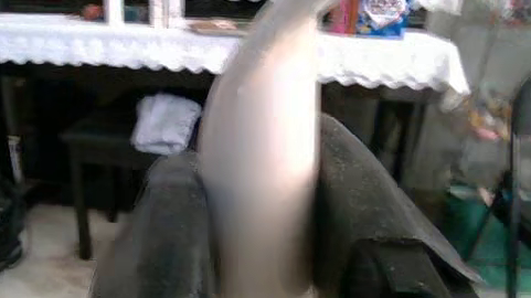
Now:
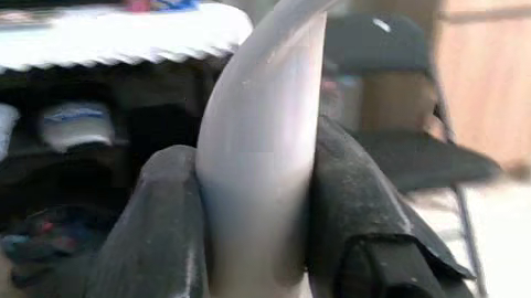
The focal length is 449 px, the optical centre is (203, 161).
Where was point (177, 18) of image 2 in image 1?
[376, 44]
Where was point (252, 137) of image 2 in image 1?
moved
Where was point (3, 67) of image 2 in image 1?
[201, 68]
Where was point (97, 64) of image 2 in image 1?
hidden
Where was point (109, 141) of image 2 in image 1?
hidden
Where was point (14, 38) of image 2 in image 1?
[217, 43]
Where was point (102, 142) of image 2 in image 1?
hidden
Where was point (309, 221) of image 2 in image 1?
on the gripper
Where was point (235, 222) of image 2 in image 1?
moved
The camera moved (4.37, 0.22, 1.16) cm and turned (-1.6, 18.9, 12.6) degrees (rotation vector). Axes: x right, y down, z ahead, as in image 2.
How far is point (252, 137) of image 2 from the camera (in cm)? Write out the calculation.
Match in image 1: it moved, so can't triangulate
Depth by eye ~ 7.0 cm
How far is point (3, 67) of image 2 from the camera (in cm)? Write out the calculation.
Match in image 1: (201, 68)
Lens distortion: small
With the camera's turn undone = (201, 68) rotated by (1.6, -18.9, -12.6) degrees = (24, 68)
Parallax in x = 24 - 3 = 21 px
Pixels from centre = 24 - 203 = -179 px
Depth = (focal length * move right - pixels from centre * move ahead) / parallax = (449 * 4.37 - (-179) * 1.16) / 21 = (1962.13 - (-207.64)) / 21 = 2169.77 / 21 = 103.3 cm
